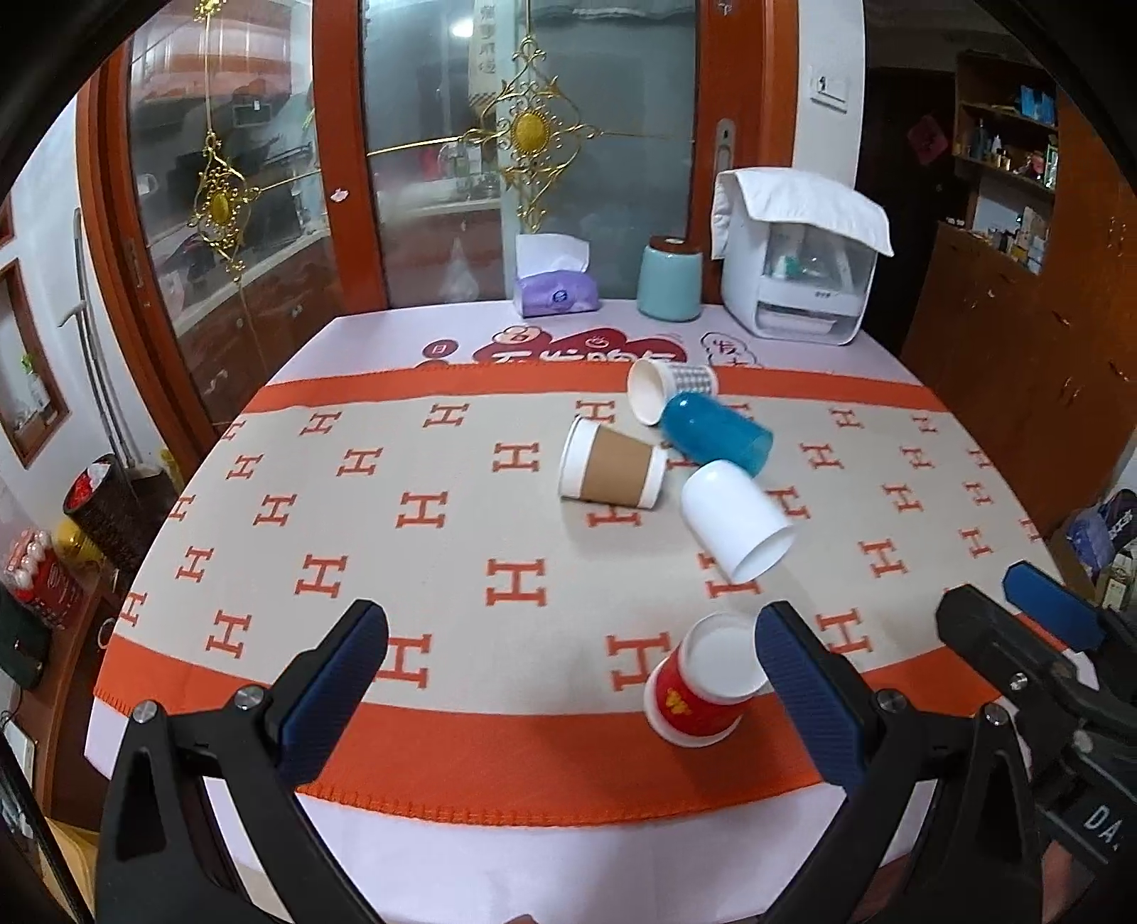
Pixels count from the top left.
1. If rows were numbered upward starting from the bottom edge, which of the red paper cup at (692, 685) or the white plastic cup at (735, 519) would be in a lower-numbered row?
The red paper cup
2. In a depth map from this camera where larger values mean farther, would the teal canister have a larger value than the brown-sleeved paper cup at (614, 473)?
Yes
